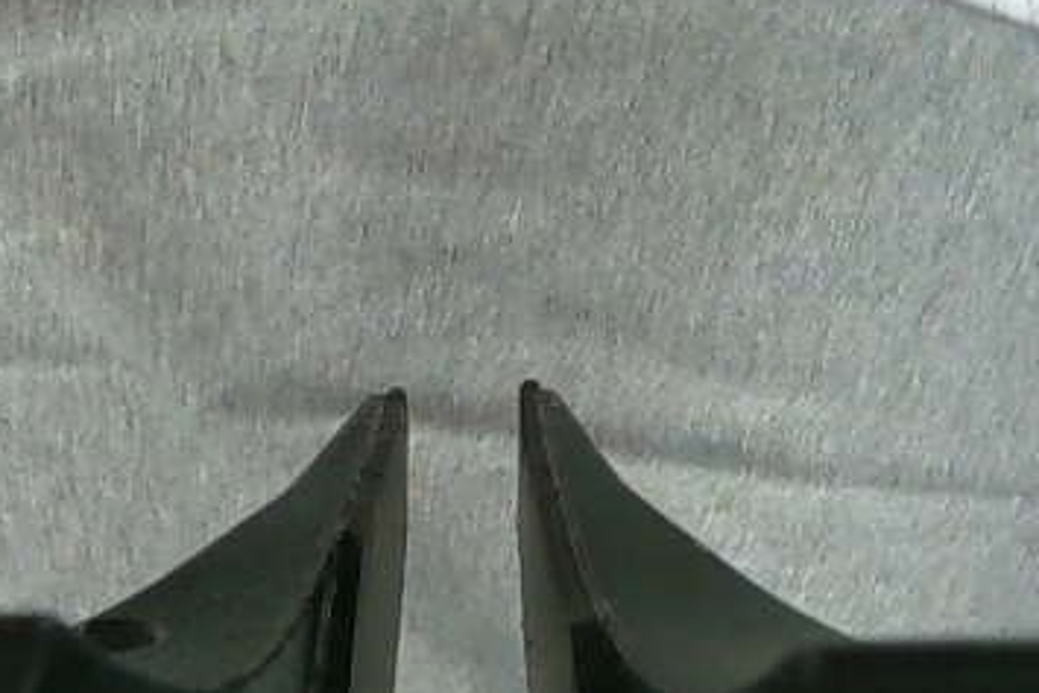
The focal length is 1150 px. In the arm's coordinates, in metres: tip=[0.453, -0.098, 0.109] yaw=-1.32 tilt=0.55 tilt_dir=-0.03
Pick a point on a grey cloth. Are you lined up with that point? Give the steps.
Grey cloth: pixel (48, 97)
Where the gripper would land: (387, 205)
Gap right in the picture ≈ -0.064 m
Gap up in the picture ≈ 0.026 m
Picture right, in the arm's axes = (cos(yaw), sin(yaw)) = (cos(-1.32), sin(-1.32)) = (0.248, -0.969)
Picture up, in the arm's axes = (-sin(yaw), cos(yaw)) = (0.969, 0.248)
Move = gap right × picture right + gap up × picture up = -0.064 × (0.248, -0.969) + 0.026 × (0.969, 0.248) = (0.009, 0.068) m
Goal = tip + move = (0.453, -0.098) + (0.009, 0.068) = (0.462, -0.030) m
Length of the move = √(0.009² + 0.068²) = 0.069 m
Lined up (within 0.02 m)? 0.069 ≥ 0.02, so no
